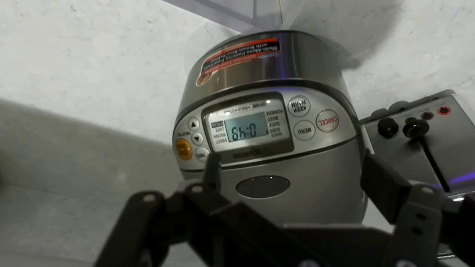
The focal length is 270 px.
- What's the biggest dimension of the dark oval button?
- 5.7 cm
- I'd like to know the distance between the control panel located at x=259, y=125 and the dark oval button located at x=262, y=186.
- 6.7 cm
